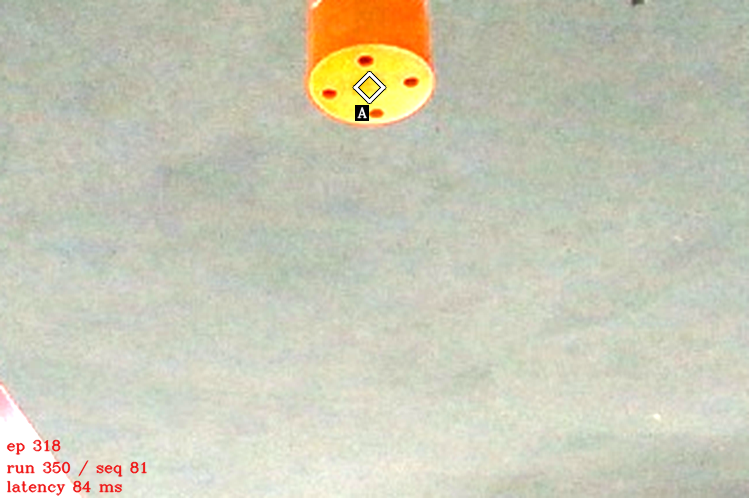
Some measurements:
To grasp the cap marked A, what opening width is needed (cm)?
4.3 cm

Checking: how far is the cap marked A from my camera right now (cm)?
32.5 cm

